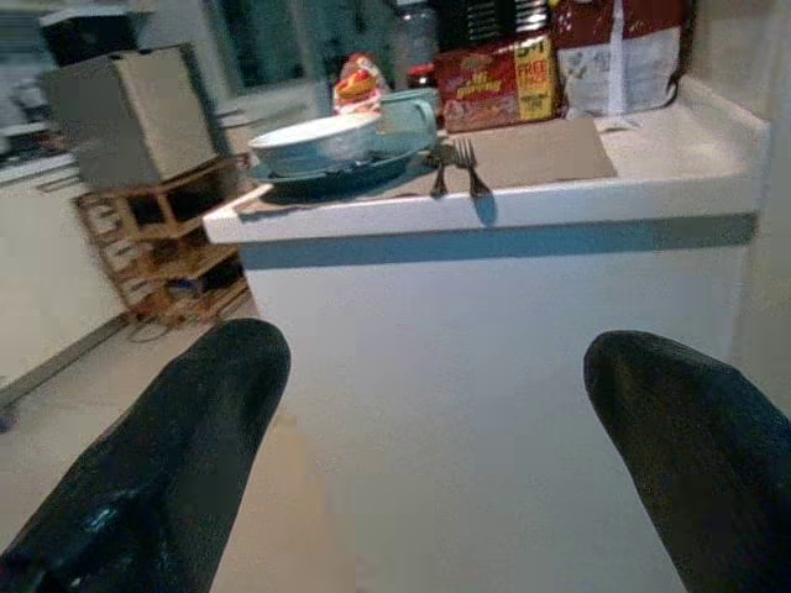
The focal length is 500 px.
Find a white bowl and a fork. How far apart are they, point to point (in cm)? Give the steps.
White bowl: at (312, 147), depth ≈ 52.2 cm
Fork: at (465, 153), depth ≈ 59.5 cm
Offset in the image plane ≈ 17.0 cm
Depth offset = 59.5 - 52.2 = 7.3 cm
Distance = √(offset in the image plane² + depth offset²) = √(17.0² + 7.3²) = 18.5 cm
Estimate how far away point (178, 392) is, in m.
0.07
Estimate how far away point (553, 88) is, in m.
0.74
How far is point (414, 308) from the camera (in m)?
0.57
